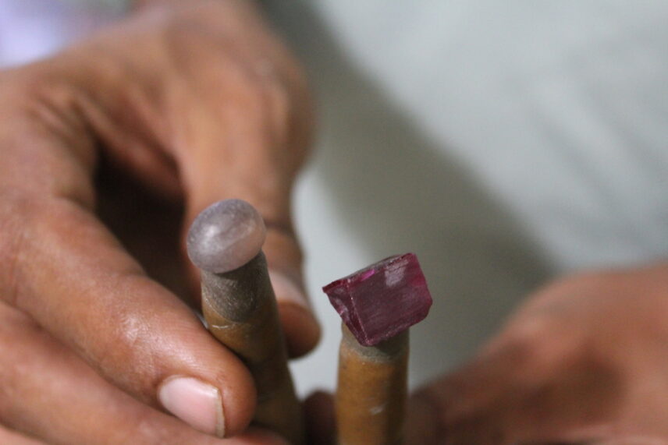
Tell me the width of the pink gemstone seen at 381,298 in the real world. 1.4cm
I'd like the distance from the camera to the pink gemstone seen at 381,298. 14.4cm
